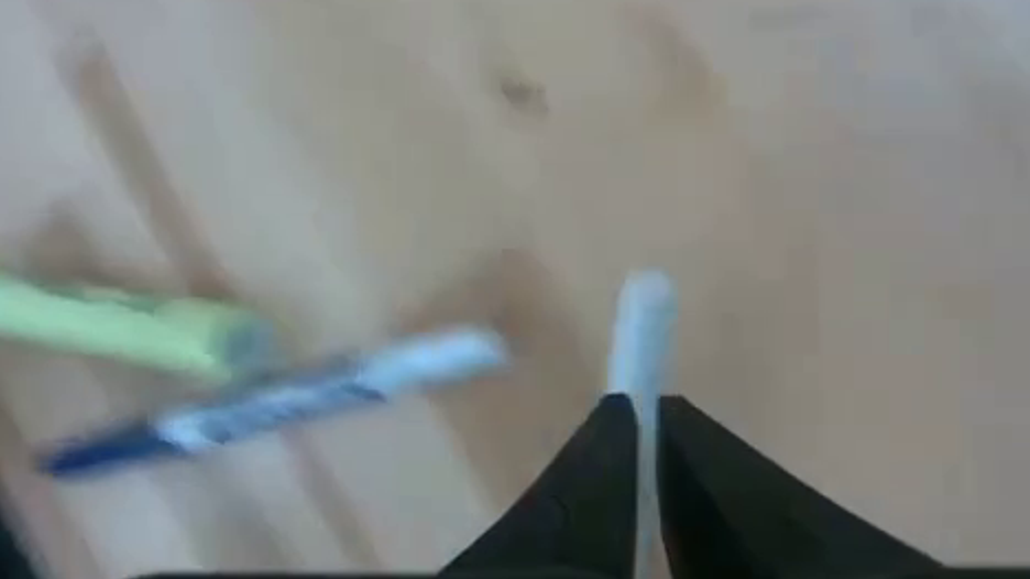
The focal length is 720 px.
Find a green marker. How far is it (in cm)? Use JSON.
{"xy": [203, 337], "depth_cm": 16.3}
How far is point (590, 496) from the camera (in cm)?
7.2
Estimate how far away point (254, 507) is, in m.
0.18
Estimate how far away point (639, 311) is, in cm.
15.0
